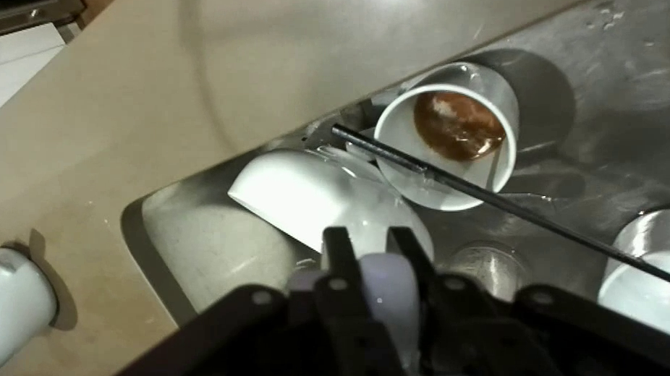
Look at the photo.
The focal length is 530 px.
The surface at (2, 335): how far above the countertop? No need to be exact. Around 6 centimetres.
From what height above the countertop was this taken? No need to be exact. Around 20 centimetres.
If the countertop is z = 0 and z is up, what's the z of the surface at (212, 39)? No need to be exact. Around 0 centimetres.
